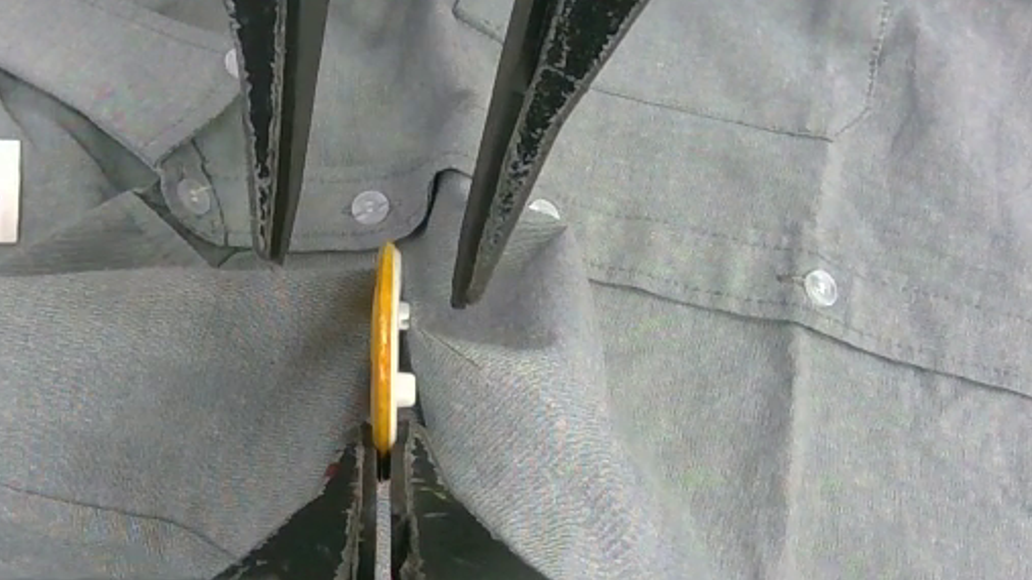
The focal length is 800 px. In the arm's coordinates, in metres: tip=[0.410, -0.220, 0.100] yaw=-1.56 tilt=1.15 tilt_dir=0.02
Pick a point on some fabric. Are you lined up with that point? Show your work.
Fabric: at (98, 395)
Going straight down, the gripper lands at: (390, 446)
Gap right in the image: about -0.063 m
Gap up in the image: about 0.014 m
Image right, in the arm's axes = (cos(yaw), sin(yaw)) = (cos(-1.56), sin(-1.56)) = (0.011, -1.000)
Image up, in the arm's axes = (-sin(yaw), cos(yaw)) = (1.000, 0.011)
Move = gap right * image right + gap up * image up = -0.063 * (0.011, -1.000) + 0.014 * (1.000, 0.011) = (0.013, 0.063) m
New position = tip + move = (0.410, -0.220) + (0.013, 0.063) = (0.423, -0.157) m
Distance to move = sqrt(0.013^2 + 0.063^2) = 0.064 m
Lined up (within 0.02 m)? 0.064 >= 0.02, so no
